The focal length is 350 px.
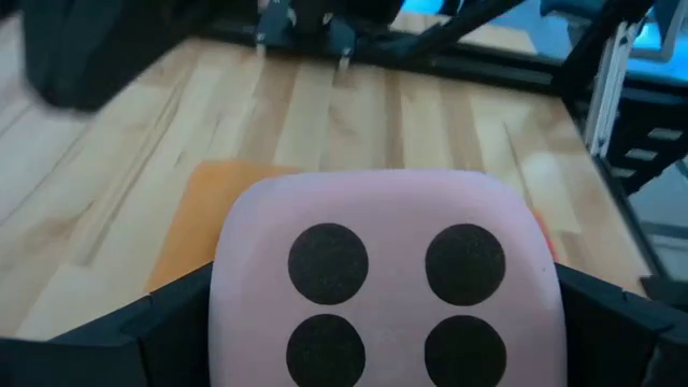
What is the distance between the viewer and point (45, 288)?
24.0 centimetres

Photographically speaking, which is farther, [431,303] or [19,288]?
[19,288]

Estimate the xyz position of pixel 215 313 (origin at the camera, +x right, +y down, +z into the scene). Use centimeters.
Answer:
(-2.8, 2.5, 7.5)

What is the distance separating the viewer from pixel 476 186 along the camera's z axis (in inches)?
3.05

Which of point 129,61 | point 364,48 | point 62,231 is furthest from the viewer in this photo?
point 364,48

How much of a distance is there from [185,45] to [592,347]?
19.59 inches

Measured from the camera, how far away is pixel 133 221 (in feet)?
0.92

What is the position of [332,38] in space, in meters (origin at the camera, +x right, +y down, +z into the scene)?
(-0.018, -0.206, 0.450)

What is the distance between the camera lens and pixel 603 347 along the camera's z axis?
0.07 m

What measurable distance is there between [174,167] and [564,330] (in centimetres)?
32.5

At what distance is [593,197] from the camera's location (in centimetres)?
37.4

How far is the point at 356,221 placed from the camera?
2.91 inches

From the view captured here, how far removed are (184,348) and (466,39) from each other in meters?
0.56

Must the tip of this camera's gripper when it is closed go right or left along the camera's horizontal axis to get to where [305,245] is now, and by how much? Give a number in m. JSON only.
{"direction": "left", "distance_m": 0.019}

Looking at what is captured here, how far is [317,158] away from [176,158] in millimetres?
133

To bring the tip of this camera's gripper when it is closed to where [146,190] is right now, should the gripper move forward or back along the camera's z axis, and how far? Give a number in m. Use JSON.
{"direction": "forward", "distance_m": 0.191}

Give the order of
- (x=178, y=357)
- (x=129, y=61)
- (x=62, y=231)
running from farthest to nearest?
(x=62, y=231)
(x=129, y=61)
(x=178, y=357)

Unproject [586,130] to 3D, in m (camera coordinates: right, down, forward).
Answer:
(0.302, -0.083, 0.434)

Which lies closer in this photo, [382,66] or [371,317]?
[371,317]

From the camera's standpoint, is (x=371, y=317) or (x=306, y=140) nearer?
(x=371, y=317)

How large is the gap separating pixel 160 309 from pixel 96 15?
6.7cm

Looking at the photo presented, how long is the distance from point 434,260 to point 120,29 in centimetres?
9.1

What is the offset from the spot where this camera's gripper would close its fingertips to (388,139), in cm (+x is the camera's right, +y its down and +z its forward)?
(3.6, -8.3, 27.5)

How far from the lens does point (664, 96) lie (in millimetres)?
488

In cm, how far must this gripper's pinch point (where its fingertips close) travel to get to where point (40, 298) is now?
25.9

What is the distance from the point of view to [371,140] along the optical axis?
0.38 metres

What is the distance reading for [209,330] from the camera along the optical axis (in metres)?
0.08
